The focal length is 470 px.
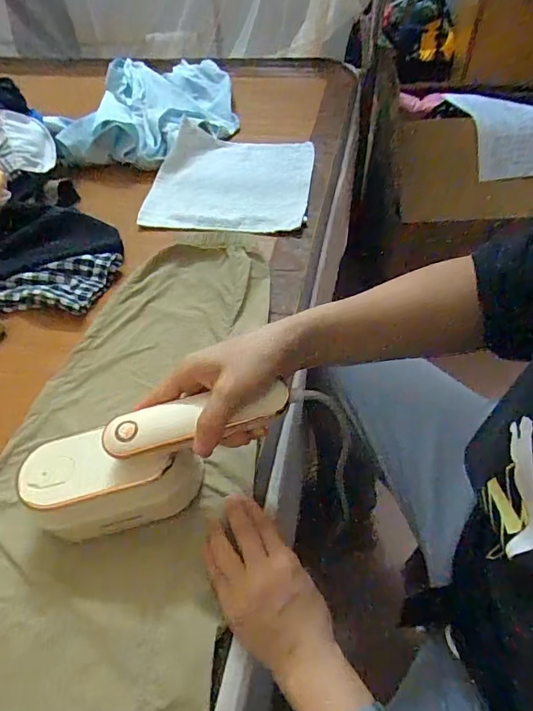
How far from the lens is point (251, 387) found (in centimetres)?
34.1

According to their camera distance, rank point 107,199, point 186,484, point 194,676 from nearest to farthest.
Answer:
point 194,676 → point 186,484 → point 107,199

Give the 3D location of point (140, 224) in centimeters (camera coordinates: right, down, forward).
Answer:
(-17.7, -18.3, 65.7)

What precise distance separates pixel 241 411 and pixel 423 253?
744mm

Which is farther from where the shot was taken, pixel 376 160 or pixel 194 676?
pixel 376 160

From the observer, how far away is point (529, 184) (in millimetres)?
930

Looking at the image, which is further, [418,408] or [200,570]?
[418,408]

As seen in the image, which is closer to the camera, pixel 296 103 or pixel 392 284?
pixel 392 284

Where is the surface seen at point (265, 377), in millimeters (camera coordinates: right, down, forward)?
(-1, 17, 344)

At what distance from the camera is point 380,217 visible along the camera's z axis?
0.964 m

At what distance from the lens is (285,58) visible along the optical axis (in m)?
0.974

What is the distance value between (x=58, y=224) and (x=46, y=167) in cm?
15.0

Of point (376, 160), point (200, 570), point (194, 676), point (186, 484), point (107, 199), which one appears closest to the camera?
point (194, 676)

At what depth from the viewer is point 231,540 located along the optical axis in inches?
14.80

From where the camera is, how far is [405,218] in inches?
37.68

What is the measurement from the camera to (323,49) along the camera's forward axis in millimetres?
1091

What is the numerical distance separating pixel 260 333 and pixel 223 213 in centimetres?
37.1

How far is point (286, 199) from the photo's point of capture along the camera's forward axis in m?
0.691

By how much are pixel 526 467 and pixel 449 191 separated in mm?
824

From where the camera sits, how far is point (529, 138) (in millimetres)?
926

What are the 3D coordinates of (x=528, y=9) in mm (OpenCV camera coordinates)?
(566, -748, 1055)

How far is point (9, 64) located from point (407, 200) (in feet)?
2.938

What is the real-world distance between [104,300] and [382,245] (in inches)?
23.60
